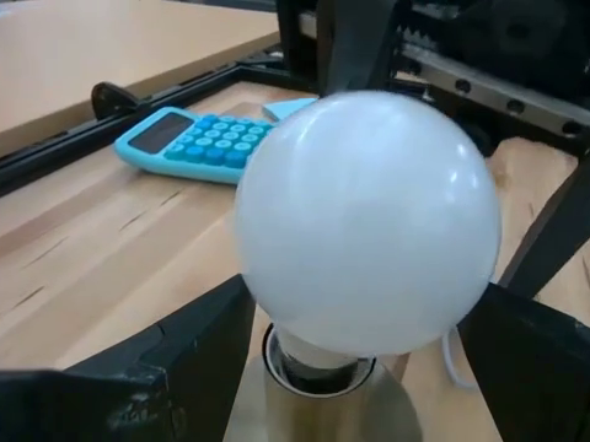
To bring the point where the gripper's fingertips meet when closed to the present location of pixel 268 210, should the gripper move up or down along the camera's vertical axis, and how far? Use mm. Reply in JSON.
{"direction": "up", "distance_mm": 22}

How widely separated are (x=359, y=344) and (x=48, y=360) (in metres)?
0.21

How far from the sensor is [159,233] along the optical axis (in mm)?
315

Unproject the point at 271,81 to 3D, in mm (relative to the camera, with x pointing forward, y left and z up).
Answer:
(624, 36, 217)

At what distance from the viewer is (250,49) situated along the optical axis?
2.589ft

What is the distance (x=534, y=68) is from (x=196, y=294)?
0.22 meters

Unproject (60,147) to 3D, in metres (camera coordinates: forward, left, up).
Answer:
(0.404, 0.229, 0.072)

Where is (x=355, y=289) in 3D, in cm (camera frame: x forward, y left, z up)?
(7.2, -1.1, -1.3)

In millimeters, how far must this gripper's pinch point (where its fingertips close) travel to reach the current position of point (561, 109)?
105

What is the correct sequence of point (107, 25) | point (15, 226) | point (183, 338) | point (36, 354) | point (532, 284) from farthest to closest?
1. point (107, 25)
2. point (15, 226)
3. point (36, 354)
4. point (532, 284)
5. point (183, 338)

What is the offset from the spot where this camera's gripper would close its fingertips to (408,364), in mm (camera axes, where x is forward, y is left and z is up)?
(110, -46, -60)

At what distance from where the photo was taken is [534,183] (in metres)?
0.38

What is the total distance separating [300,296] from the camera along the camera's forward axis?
7.5cm

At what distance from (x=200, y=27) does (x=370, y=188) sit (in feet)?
3.16

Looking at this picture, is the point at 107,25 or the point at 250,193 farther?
the point at 107,25

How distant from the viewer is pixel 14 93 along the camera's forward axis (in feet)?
1.74

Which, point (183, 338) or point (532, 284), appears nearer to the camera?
point (183, 338)

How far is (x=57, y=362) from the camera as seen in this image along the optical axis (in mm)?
222

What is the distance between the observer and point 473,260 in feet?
0.24

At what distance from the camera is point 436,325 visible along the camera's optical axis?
7.6 centimetres

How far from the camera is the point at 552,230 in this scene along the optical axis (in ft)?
0.36

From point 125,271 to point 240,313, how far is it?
0.713 feet

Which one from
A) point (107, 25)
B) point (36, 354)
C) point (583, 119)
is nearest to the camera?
point (583, 119)

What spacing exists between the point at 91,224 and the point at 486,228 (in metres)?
0.32

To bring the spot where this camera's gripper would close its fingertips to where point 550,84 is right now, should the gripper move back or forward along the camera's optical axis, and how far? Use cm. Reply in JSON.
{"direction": "forward", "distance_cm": 3.4}

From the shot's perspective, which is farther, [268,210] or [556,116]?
[556,116]

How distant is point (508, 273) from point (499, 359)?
0.04 metres
